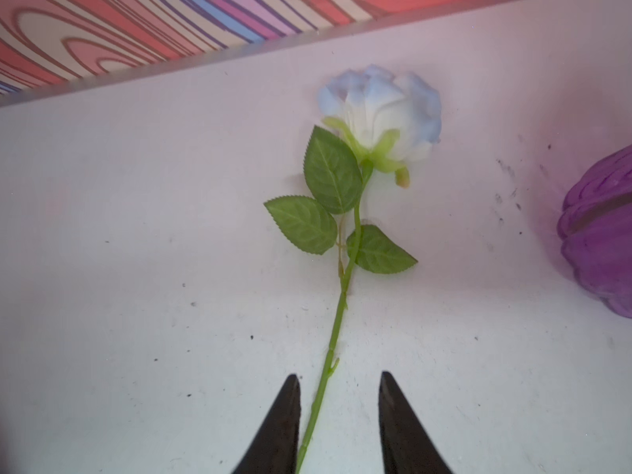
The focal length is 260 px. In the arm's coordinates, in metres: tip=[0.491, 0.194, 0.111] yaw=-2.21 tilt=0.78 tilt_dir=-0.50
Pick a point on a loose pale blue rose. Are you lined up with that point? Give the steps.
Loose pale blue rose: at (352, 254)
Spot straight below the gripper: (349, 357)
Error right in the image ≈ 0.004 m
Error up in the image ≈ 0.067 m
Image right, in the arm's axes = (cos(yaw), sin(yaw)) = (cos(-2.21), sin(-2.21)) = (-0.597, -0.803)
Image up, in the arm's axes = (-sin(yaw), cos(yaw)) = (0.803, -0.597)
Move = error right · image right + error up · image up = 0.004 · (-0.597, -0.803) + 0.067 · (0.803, -0.597) = (0.051, -0.043) m
New position = tip + move = (0.491, 0.194) + (0.051, -0.043) = (0.542, 0.151) m
Length of the move = √(0.051² + (-0.043)²) = 0.067 m
Lined up (within 0.02 m)? 0.067 ≥ 0.02, so no
